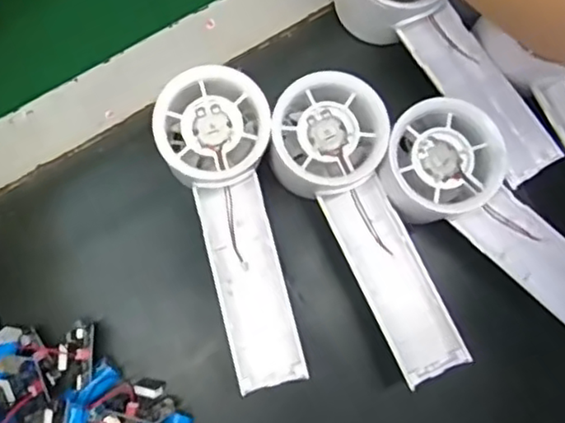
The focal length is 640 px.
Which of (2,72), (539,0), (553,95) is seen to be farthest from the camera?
(2,72)

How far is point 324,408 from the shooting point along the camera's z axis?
36.1 centimetres

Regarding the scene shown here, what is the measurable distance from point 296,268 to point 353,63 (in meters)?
0.124

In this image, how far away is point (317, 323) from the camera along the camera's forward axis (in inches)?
14.40

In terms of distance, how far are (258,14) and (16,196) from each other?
174 mm

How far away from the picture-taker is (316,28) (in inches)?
14.91

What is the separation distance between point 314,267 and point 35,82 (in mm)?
237

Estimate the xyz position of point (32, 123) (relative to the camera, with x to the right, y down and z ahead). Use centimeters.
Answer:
(-14.3, -5.1, 35.7)

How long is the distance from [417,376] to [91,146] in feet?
0.696

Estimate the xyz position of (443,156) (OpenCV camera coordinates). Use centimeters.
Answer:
(8.0, -2.8, 32.7)

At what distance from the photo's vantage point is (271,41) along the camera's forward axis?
0.375 meters

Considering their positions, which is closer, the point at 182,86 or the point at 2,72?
the point at 182,86

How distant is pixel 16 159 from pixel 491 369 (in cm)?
28.5

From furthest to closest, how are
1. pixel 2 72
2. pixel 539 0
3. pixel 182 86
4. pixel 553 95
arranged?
pixel 2 72 > pixel 553 95 > pixel 182 86 > pixel 539 0

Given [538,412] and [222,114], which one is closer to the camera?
[222,114]

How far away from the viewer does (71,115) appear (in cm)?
35.9

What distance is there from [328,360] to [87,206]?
0.159 meters

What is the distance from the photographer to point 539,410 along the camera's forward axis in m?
0.360

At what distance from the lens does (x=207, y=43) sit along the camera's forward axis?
36.9 cm

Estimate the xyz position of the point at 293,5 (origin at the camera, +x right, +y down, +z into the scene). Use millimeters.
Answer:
(7, -124, 380)

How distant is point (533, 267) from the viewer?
1.128 ft

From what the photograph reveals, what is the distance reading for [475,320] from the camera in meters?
0.365
